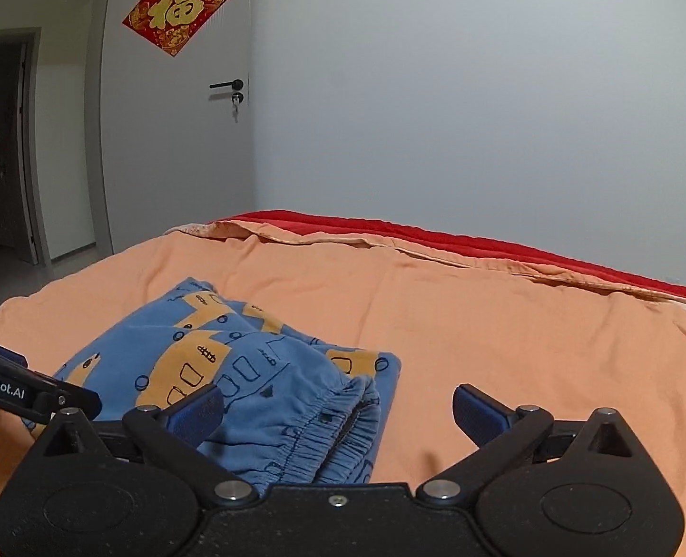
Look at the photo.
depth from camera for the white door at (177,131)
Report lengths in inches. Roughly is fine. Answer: 59
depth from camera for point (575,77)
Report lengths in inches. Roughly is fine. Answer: 40
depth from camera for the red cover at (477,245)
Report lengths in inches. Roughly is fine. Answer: 22
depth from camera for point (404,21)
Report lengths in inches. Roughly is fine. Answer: 46
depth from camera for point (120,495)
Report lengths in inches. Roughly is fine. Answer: 2
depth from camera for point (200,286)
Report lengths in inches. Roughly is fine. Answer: 12
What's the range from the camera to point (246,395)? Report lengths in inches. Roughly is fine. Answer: 7
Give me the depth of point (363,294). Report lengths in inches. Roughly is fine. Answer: 15
